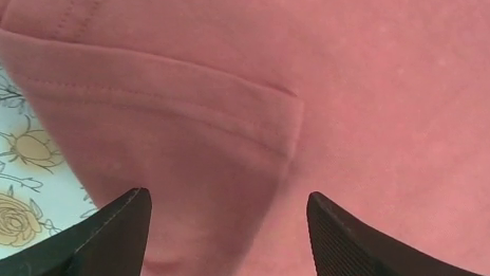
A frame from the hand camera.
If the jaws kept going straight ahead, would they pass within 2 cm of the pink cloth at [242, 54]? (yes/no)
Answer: no
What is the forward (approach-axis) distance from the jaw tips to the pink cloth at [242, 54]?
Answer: 0.034 m
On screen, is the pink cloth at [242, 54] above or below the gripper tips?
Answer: above
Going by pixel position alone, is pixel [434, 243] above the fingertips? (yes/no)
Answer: no
